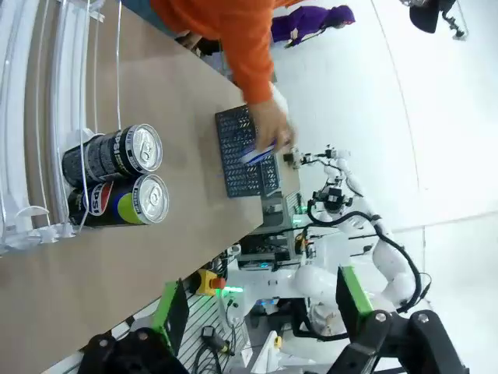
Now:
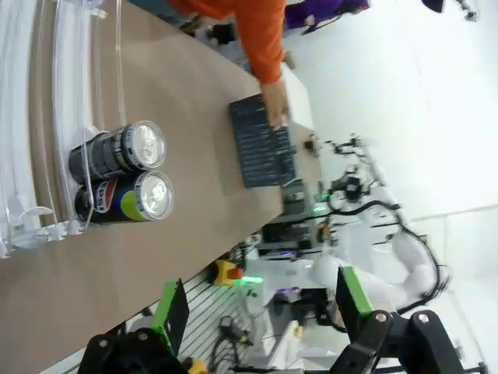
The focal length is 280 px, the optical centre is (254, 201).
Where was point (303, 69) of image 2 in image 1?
[285, 82]
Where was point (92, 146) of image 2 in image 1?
[88, 148]
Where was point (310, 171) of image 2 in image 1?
[289, 183]
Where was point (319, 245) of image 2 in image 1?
[297, 256]
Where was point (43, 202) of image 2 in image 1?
[36, 203]
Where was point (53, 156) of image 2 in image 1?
[47, 156]
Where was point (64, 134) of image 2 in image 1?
[59, 135]
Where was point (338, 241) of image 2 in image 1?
[315, 253]
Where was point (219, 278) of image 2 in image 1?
[201, 288]
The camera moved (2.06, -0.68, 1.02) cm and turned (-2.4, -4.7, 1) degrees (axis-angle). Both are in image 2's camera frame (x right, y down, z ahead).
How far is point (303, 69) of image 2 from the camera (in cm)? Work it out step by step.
Match in image 1: (285, 82)
Lens distortion: too large to triangulate
Depth ≈ 402.6 cm
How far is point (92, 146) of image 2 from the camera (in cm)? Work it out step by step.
Match in image 1: (88, 148)
Lens distortion: too large to triangulate
Depth ≈ 29.7 cm
